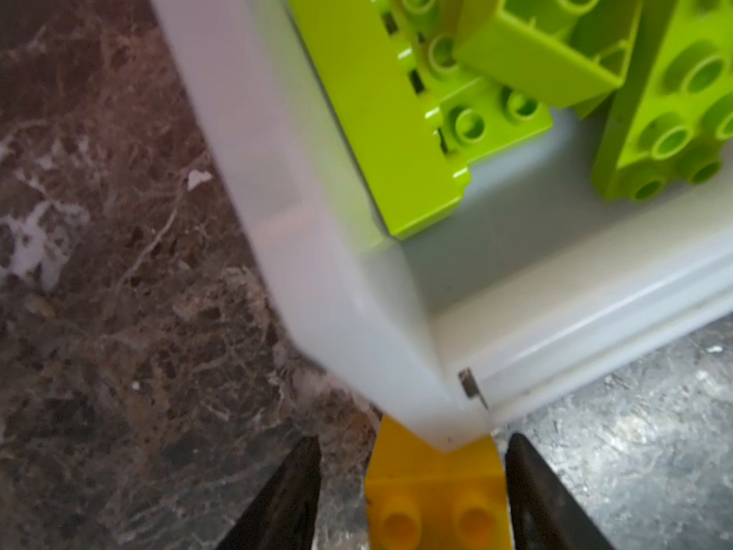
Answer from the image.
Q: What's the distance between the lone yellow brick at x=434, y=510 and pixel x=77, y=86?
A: 171 millimetres.
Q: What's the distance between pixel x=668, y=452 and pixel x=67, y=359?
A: 203 millimetres.
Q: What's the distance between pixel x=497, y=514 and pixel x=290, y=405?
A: 73 millimetres.
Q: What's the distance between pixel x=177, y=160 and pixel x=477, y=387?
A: 121 millimetres.
